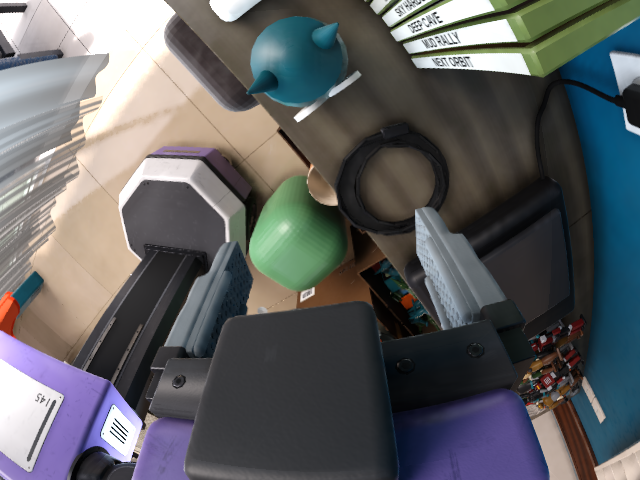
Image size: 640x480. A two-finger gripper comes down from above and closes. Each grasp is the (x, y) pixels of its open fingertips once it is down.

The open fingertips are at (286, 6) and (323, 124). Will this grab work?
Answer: Yes

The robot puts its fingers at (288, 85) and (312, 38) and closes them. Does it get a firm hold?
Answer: No

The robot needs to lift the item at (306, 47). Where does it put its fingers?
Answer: [[274, 115], [327, 9]]

